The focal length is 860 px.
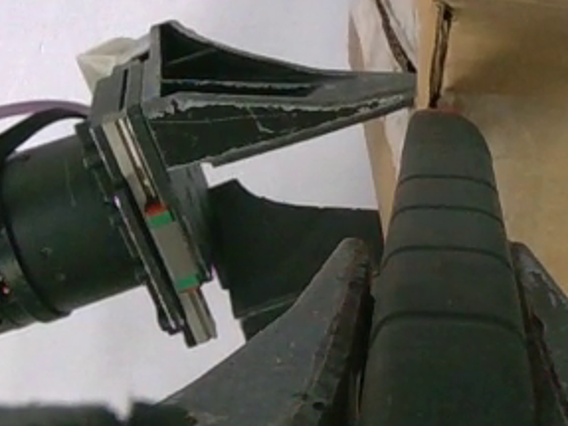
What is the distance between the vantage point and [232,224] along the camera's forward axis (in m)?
0.319

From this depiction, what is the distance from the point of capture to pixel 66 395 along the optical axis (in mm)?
770

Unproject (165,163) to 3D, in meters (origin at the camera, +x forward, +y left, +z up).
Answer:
(0.252, 0.032, 0.014)

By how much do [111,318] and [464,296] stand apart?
2.268ft

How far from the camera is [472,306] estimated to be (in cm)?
10.3

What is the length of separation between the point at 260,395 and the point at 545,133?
0.141 metres

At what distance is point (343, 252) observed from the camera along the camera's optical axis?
0.477 feet

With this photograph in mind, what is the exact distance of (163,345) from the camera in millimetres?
778

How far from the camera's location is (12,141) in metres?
0.298

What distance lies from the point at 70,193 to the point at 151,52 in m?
0.055

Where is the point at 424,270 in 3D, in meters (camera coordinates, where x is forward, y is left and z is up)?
(0.112, -0.019, -0.008)

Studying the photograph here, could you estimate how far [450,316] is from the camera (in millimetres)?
101

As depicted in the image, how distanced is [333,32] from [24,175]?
0.529m

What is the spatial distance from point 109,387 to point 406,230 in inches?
27.00

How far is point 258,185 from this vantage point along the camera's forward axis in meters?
0.783

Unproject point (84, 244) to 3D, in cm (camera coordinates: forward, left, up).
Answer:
(28.0, 6.0, -0.9)

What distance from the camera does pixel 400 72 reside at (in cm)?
25.8
